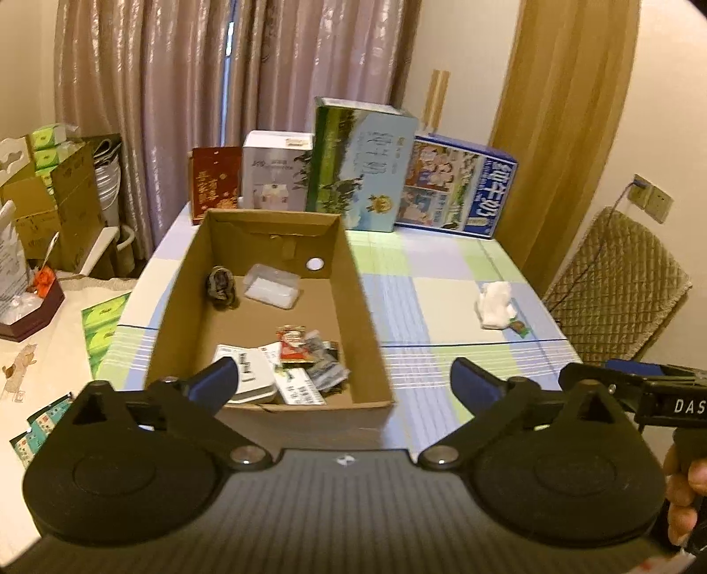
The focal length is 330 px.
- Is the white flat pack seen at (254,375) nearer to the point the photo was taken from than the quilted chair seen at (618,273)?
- yes
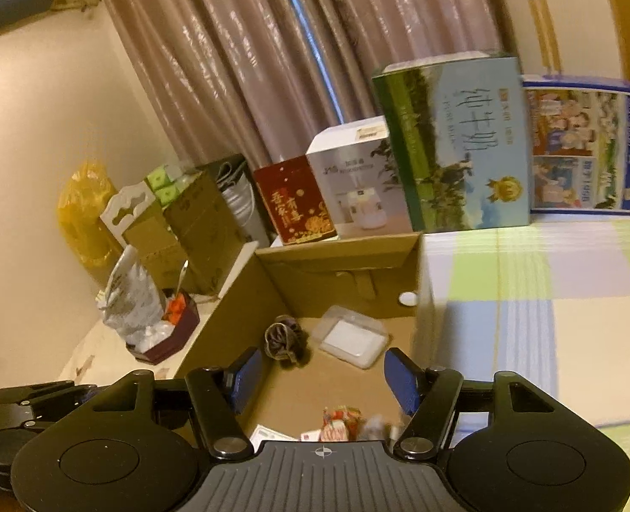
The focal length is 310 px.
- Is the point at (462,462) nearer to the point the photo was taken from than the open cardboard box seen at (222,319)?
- yes
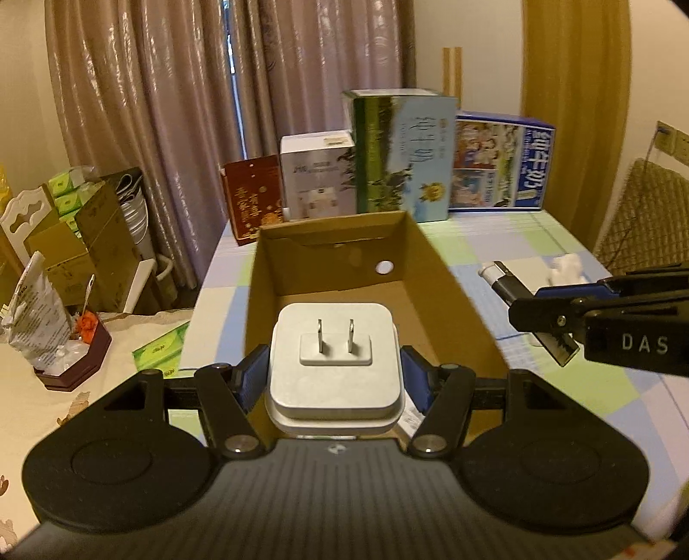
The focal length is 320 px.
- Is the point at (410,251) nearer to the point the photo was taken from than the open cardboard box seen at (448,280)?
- no
